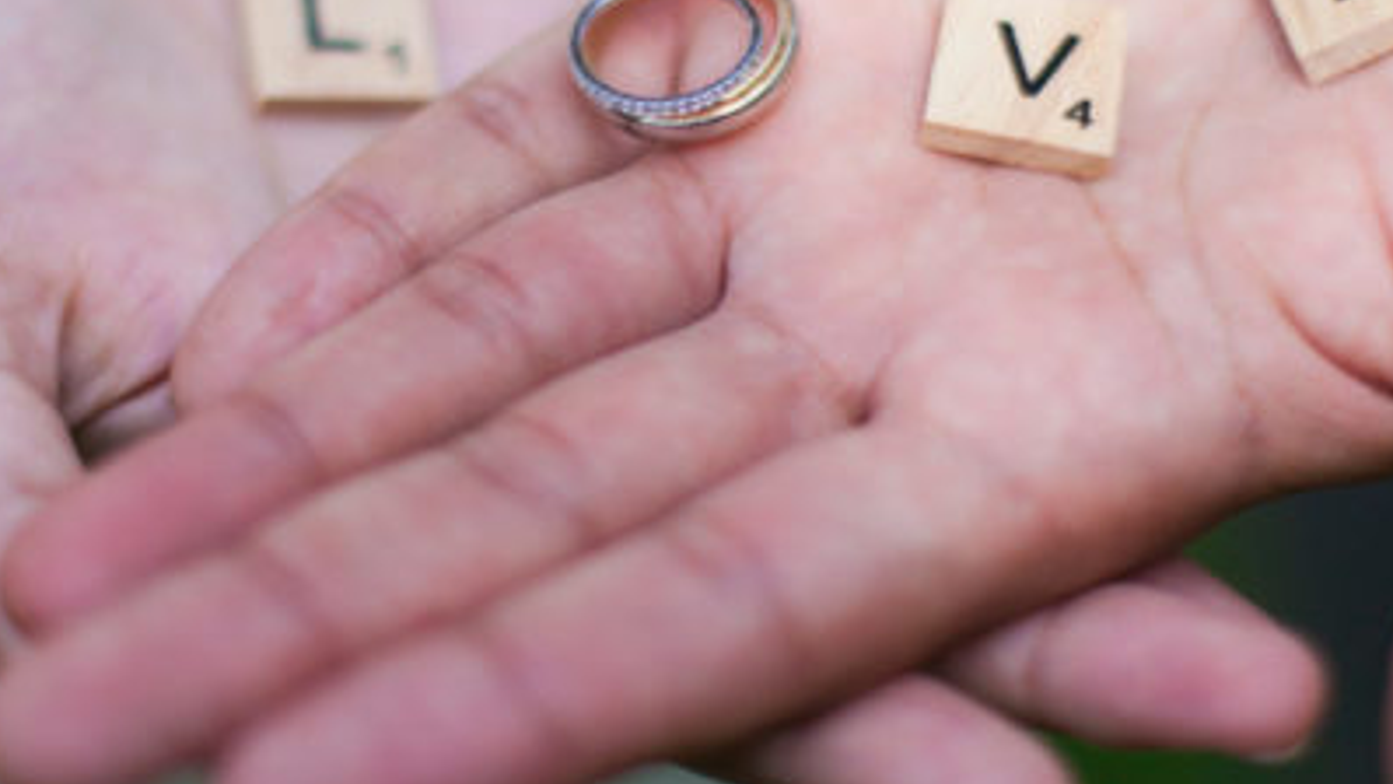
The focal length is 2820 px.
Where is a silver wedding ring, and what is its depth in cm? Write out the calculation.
Position in the image: (715, 92)
Edges: (575, 78), (796, 22)
Apparent size = √((796 − 575)² + (78 − 22)²) = 228 px
Actual size ≈ 2.2 cm
Depth = focal length × actual size / apparent size = 2820 × 2.2 / 228 = 27.2 cm
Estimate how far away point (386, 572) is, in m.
0.229
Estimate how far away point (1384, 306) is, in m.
0.256
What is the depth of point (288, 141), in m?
0.300
